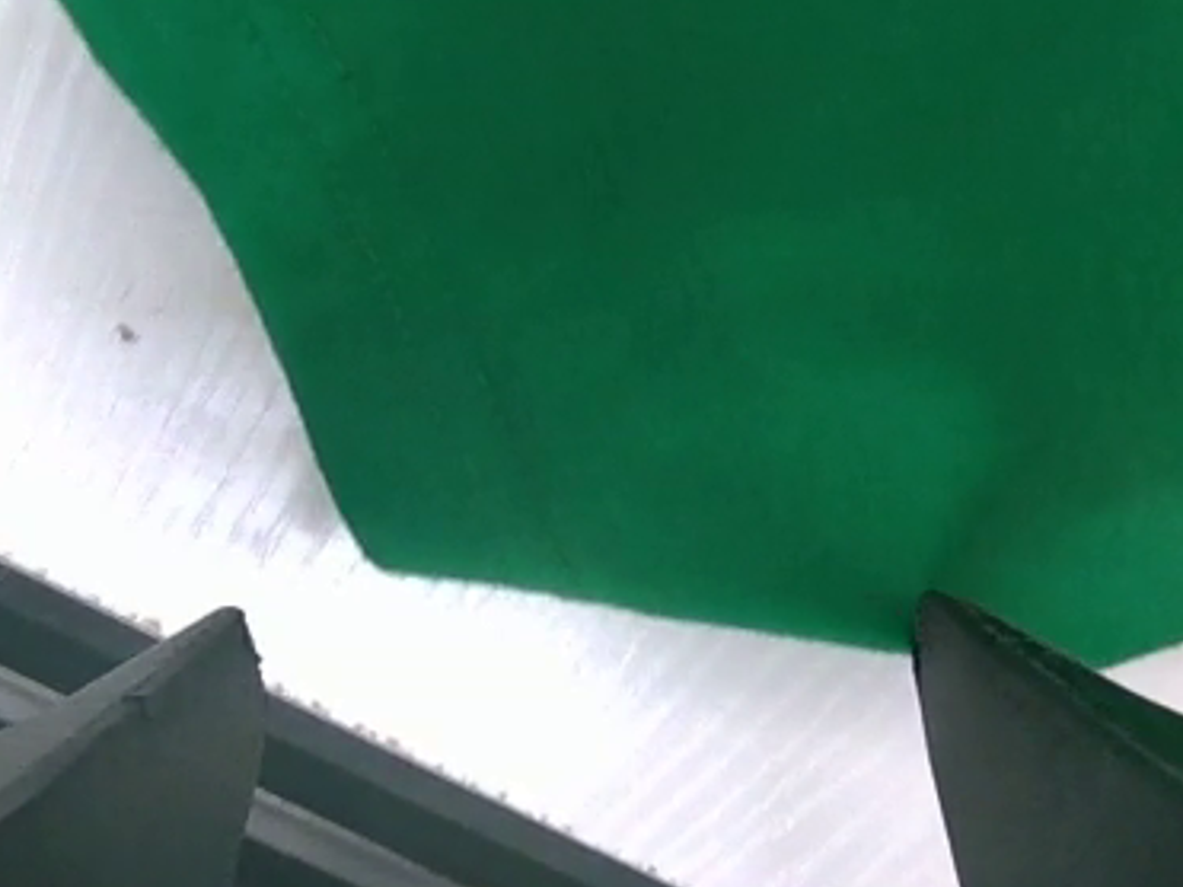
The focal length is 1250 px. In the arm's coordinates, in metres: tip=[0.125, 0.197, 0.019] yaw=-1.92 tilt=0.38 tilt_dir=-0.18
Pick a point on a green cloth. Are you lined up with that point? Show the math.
Green cloth: at (805, 161)
Spot straight below the gripper: (594, 583)
Offset right in the picture ≈ 0.022 m
Offset up in the picture ≈ 0.054 m
Picture right, in the arm's axes = (cos(yaw), sin(yaw)) = (cos(-1.92), sin(-1.92)) = (-0.342, -0.940)
Picture up, in the arm's axes = (-sin(yaw), cos(yaw)) = (0.940, -0.342)
Move = offset right × picture right + offset up × picture up = 0.022 × (-0.342, -0.940) + 0.054 × (0.940, -0.342) = (0.043, -0.039) m
Target = tip + move = (0.125, 0.197) + (0.043, -0.039) = (0.168, 0.158) m
Distance to move = √(0.043² + (-0.039)²) = 0.058 m
Lined up (within 0.02 m)? 0.058 ≥ 0.02, so no
